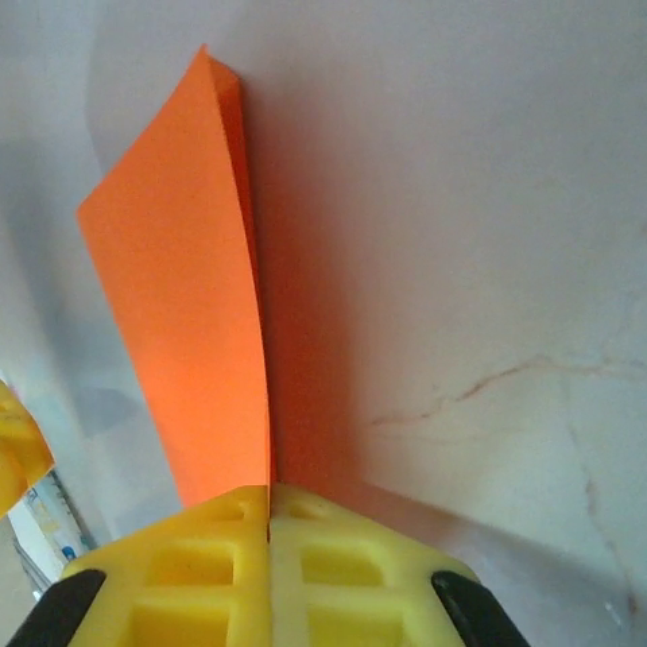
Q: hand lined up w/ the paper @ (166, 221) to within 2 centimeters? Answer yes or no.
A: No
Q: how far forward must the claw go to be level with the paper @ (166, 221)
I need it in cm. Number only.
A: 5.1
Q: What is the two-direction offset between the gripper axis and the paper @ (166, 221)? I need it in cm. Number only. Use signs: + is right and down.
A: (-2.4, -3.8)
